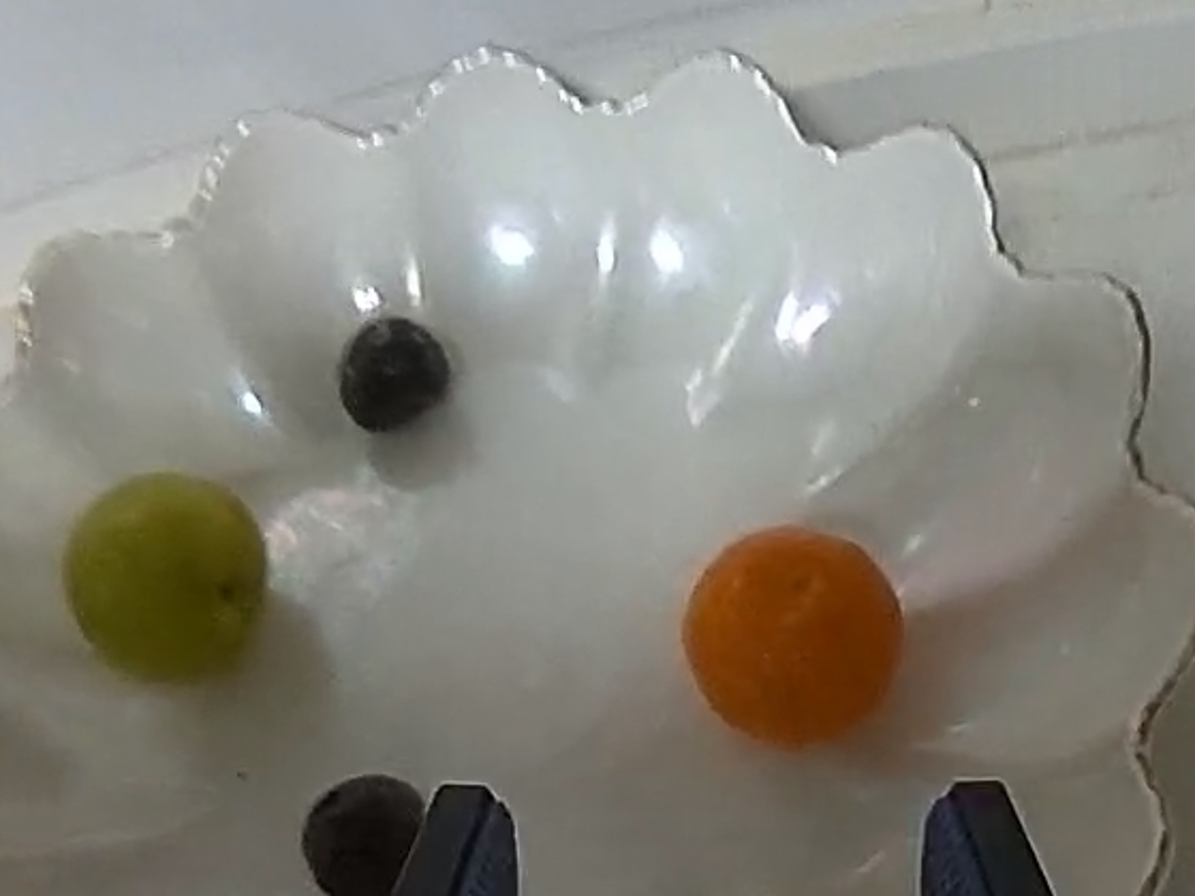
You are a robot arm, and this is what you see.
Does the orange fruit at column 787, row 631 stay within the width that fits between gripper fingers opened to 100 mm? (Y/N)
Answer:
Y
In the picture, would the white scalloped bowl at column 704, row 321 be moved right or left to get to the blueberry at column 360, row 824?
Answer:
left
To get the orange fruit at column 787, row 631 onto the white scalloped bowl at column 704, row 321, is the required image direction down or up?
Answer:
up
To end up at the blueberry, should the orange fruit at column 787, row 631 be nudged left or right?
Answer:
left
The direction from the orange fruit at column 787, row 631 to the blueberry in the image: down or up?
Answer:
down
